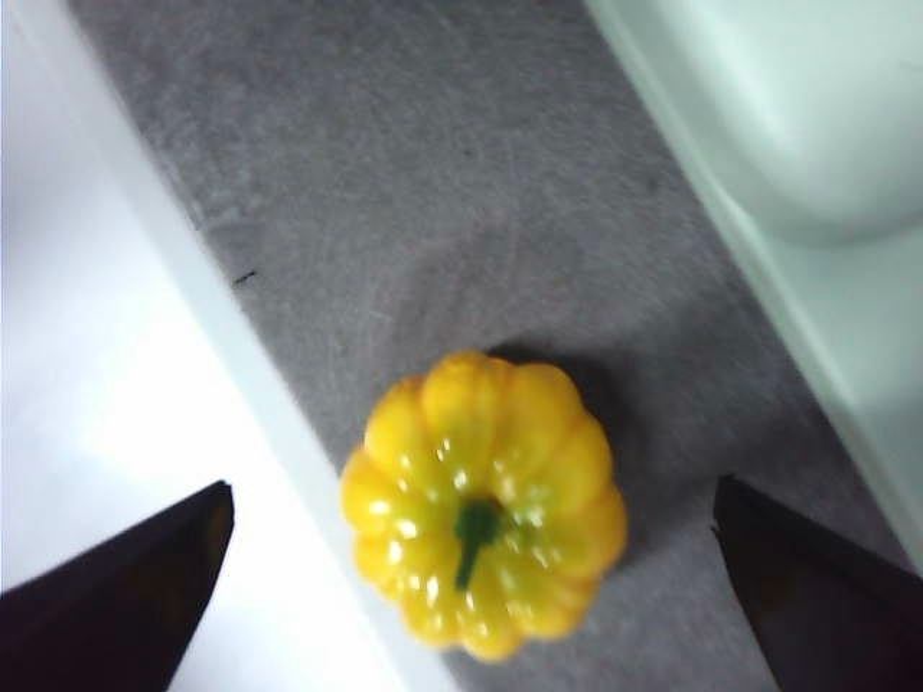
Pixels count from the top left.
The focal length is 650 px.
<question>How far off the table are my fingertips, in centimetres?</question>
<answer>Roughly 9.5 centimeters.</answer>
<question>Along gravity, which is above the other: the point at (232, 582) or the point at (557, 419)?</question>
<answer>The point at (557, 419).</answer>
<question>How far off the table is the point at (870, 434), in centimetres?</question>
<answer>Roughly 5.4 centimeters.</answer>
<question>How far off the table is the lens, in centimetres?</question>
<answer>Roughly 21.4 centimeters.</answer>
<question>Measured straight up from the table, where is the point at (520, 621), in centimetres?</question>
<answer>Roughly 5.1 centimeters.</answer>
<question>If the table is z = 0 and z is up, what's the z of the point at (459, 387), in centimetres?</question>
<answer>Roughly 4.3 centimeters.</answer>
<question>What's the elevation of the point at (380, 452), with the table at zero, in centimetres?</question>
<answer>Roughly 4.8 centimeters.</answer>
